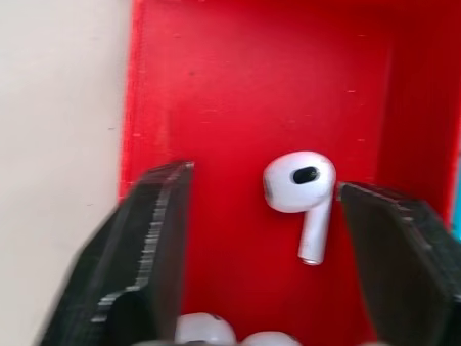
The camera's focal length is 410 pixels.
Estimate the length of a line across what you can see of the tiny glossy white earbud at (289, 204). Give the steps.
Actual span: about 1.7 cm
Edges: (267, 201), (330, 211)
Span in pixels = sqrt((330 - 267)^2 + (211 - 201)^2) = 64 px
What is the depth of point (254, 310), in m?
0.108
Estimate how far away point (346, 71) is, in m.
0.110
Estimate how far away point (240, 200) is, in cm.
10.7
